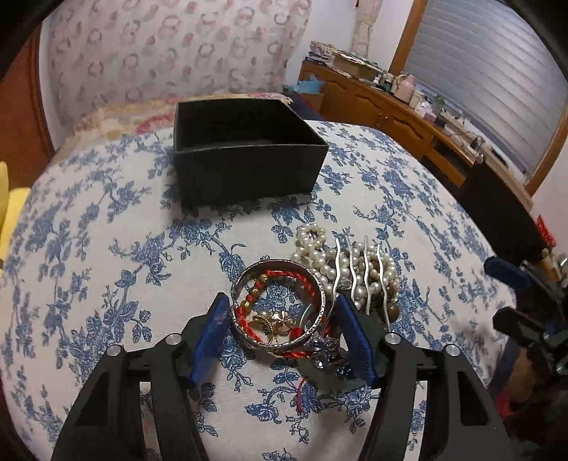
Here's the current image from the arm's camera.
Operator: please estimate depth for the silver wavy hair comb at 367,273
(Unit: millimeters) Answer in JSON.
Robot: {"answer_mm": 139}
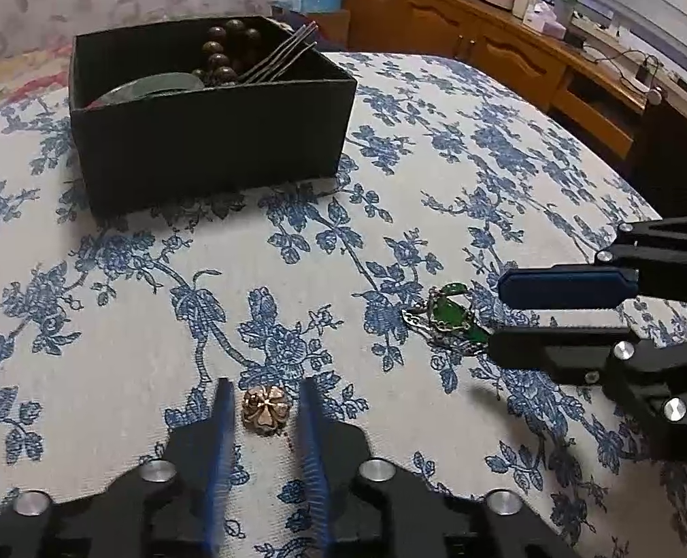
Operator: please estimate depth for the black open box at 200,117
(Unit: millimeters) Answer in JSON.
Robot: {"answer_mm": 155}
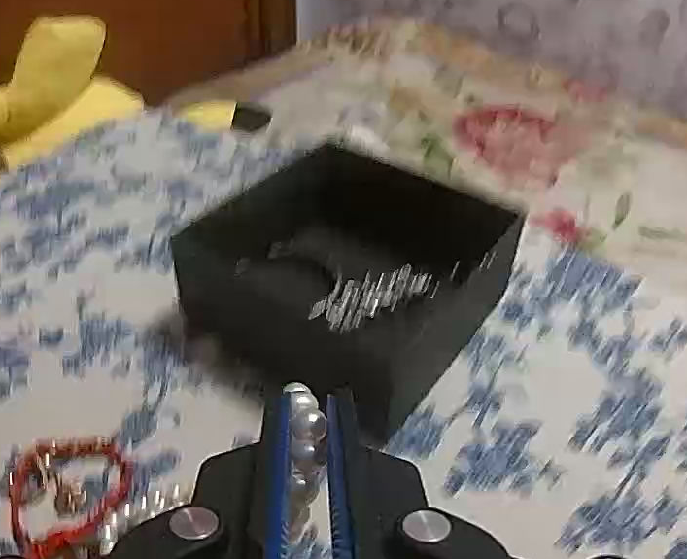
Operator: please estimate depth for pixel 541,471
(Unit: millimeters) Answer in JSON.
Robot: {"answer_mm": 244}
